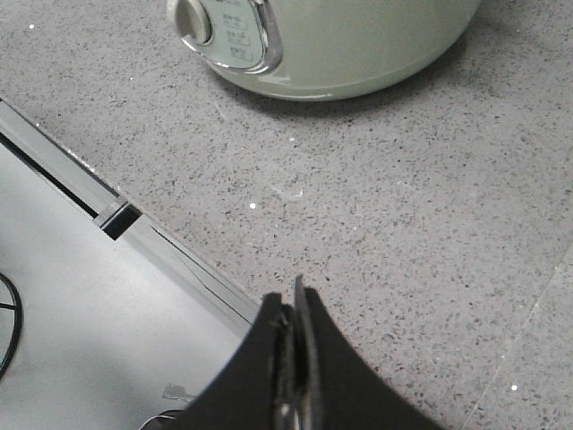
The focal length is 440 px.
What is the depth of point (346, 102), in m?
0.348
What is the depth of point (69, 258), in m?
1.163
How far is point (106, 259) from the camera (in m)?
1.143
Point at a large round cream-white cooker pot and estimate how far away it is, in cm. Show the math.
Location: (295, 49)
Opposite edges: (193, 50), (444, 50)
Size in the image = 444 - 193 = 251 px
Real size: about 18.1 cm
Depth = focal length * real size / size in the image = 440 * 18.1 / 251 = 31.7 cm
